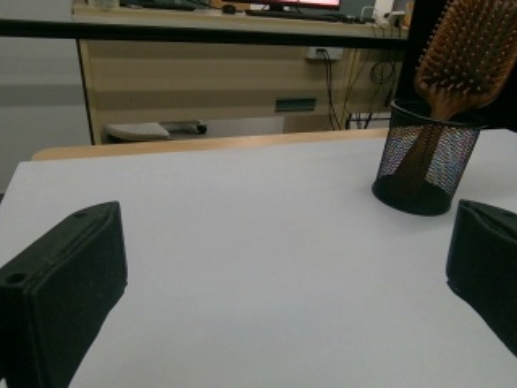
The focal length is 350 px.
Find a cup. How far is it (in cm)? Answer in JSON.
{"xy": [428, 143], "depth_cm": 32.6}
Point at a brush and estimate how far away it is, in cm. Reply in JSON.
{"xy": [482, 33], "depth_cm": 33.4}
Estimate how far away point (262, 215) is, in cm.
33.7
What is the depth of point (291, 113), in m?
1.678
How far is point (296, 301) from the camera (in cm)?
24.2
